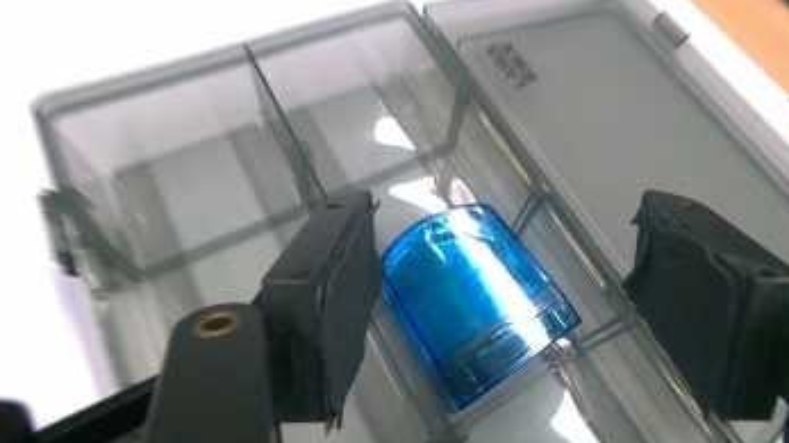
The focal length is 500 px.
The grey compartment box located at (540, 103) or the blue translucent box located at (483, 310): which one is farther away from the camera? Reply in plain English. Answer: That's the grey compartment box.
how wide is the blue translucent box located at (483, 310), more than 75 millimeters? Answer: no
how far the blue translucent box located at (483, 310) from the grey compartment box located at (540, 103)
Reply in plain English. Answer: roughly 115 millimeters
